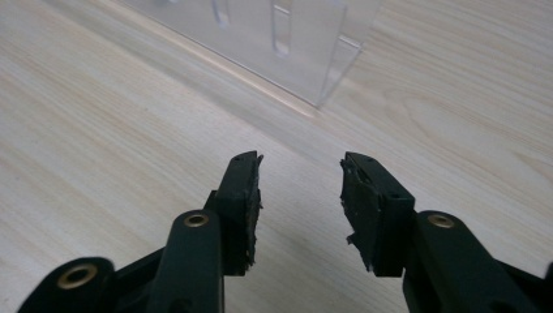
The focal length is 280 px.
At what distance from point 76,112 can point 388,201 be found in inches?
6.92

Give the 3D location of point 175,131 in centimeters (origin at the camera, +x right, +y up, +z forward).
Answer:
(-5.7, 1.4, 16.2)

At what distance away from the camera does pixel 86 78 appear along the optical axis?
0.175m

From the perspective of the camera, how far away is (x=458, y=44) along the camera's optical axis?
20.8 cm

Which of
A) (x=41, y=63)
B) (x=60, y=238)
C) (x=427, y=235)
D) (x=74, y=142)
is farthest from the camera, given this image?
(x=41, y=63)

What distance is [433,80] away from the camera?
0.627 ft

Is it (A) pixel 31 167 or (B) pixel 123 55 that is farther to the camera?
(B) pixel 123 55

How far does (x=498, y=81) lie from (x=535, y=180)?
0.241 feet

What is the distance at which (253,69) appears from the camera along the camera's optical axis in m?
0.179

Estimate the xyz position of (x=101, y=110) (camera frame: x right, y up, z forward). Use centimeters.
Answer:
(-10.3, 2.7, 16.6)

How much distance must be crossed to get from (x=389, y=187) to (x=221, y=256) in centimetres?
4.7

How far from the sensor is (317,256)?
13.6cm

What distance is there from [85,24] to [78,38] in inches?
0.56

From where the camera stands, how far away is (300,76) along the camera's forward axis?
0.158 metres

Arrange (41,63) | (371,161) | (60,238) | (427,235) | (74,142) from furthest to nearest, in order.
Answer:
(41,63)
(74,142)
(60,238)
(371,161)
(427,235)

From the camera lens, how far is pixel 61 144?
0.507ft

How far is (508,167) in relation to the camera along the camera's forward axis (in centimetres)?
16.4

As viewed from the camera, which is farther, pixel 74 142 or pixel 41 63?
pixel 41 63

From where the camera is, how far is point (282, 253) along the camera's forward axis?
5.32 inches

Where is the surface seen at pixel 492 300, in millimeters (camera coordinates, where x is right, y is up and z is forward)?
(36, -24, 47)

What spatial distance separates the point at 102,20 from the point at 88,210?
140mm

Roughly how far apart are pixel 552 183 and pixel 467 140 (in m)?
0.049

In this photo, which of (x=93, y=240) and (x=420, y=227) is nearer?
(x=420, y=227)
